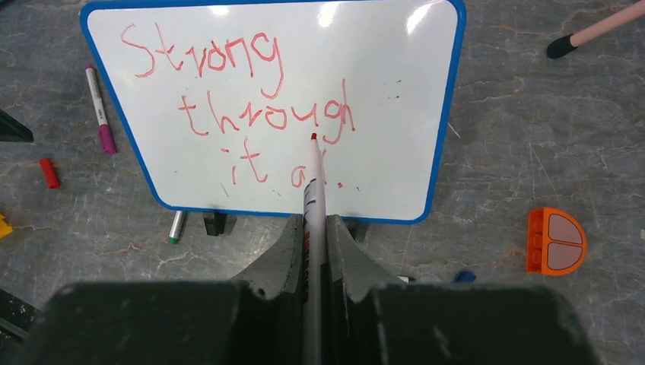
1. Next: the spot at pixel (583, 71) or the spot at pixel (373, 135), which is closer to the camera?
the spot at pixel (373, 135)
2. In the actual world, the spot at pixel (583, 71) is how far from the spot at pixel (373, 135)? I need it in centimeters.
28.0 centimetres
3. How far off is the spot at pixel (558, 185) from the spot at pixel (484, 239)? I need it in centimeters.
9.8 centimetres
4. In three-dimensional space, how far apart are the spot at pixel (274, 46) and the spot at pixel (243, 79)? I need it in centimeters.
4.0 centimetres
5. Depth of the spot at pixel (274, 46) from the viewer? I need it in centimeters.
25.3 centimetres
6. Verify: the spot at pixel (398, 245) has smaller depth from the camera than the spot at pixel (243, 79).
nope
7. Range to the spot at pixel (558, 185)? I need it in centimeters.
34.5 centimetres
